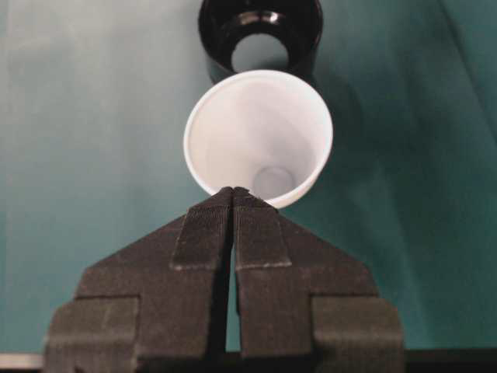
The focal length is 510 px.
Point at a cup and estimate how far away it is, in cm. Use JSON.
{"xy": [261, 123], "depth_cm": 31.6}
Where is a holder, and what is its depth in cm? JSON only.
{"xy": [305, 30], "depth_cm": 35.3}
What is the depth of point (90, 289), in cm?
8.3
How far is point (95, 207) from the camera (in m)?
0.36
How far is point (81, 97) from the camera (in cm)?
39.0
